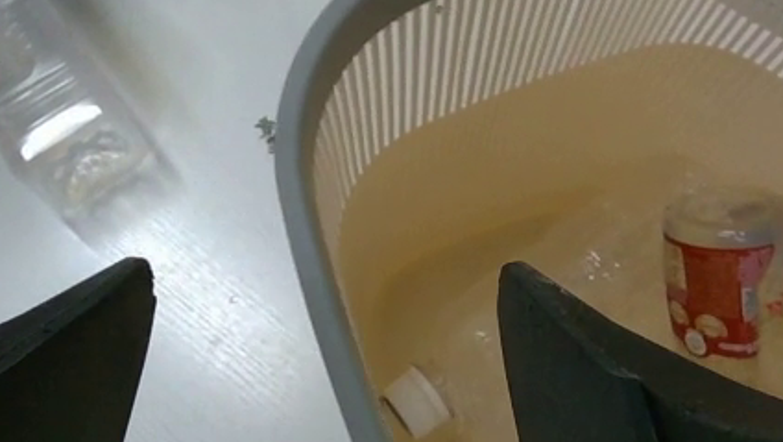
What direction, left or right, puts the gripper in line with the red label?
right
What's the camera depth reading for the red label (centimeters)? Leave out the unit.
32.5
